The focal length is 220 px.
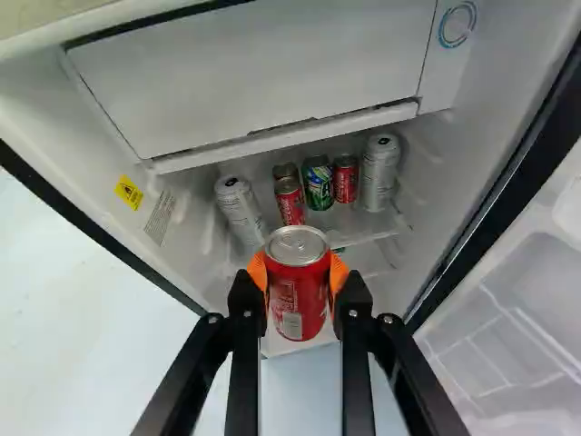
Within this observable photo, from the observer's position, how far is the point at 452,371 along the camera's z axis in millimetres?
367

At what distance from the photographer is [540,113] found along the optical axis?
0.623 ft

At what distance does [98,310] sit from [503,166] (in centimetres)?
126.9

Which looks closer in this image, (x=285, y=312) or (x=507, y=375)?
(x=285, y=312)

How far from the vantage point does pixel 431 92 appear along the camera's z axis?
25.4 centimetres

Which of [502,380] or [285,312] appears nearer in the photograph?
[285,312]

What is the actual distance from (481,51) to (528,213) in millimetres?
171

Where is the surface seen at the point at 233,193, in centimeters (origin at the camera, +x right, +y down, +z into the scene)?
(-11.0, -5.8, 36.5)

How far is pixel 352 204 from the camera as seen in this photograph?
0.508 m

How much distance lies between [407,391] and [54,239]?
181.5cm

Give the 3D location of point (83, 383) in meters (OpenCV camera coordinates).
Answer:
(-0.706, 0.506, 0.678)

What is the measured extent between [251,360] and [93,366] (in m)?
0.995

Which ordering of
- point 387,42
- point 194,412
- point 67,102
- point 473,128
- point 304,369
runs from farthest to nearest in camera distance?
1. point 304,369
2. point 473,128
3. point 387,42
4. point 67,102
5. point 194,412

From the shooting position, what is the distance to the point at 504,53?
191 mm

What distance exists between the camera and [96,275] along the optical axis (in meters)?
0.976

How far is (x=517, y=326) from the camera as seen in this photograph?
0.227 meters

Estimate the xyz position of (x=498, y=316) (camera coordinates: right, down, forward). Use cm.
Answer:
(22.9, 10.1, 24.4)

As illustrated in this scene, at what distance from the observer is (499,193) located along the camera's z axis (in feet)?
0.820

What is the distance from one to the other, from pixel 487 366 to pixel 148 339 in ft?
3.068

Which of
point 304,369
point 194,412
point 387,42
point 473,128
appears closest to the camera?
point 194,412

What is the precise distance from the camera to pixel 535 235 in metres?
0.183

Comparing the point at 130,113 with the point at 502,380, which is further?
the point at 502,380

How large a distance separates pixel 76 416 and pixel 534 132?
1.193 m
